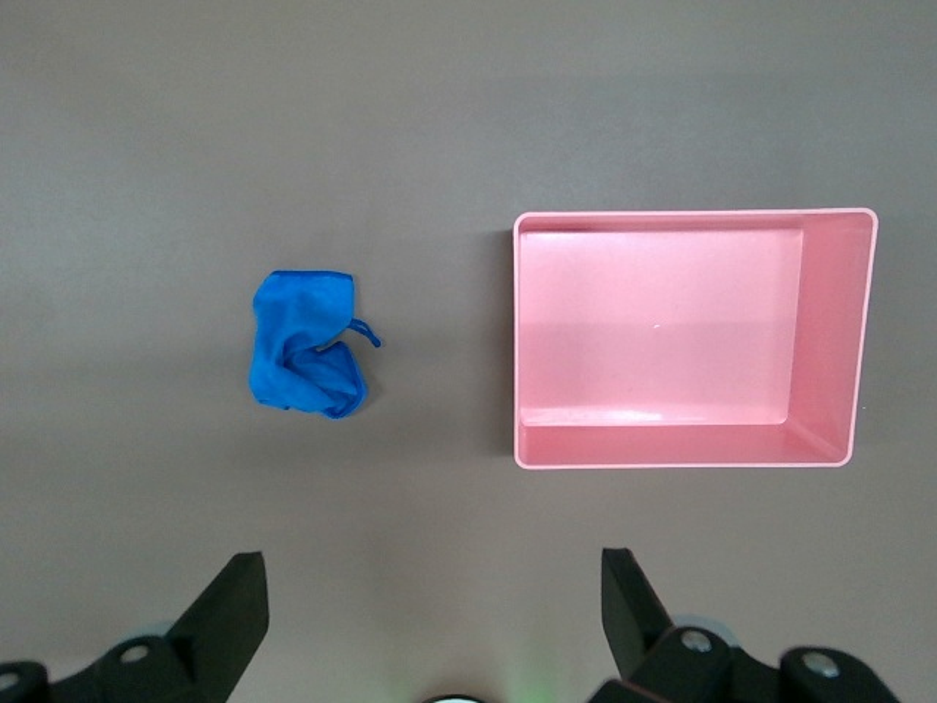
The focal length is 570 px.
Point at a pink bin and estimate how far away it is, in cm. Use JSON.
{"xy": [684, 337], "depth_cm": 61.1}
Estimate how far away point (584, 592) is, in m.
0.667
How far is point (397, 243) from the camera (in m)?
0.603
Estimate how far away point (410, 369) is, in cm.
62.8
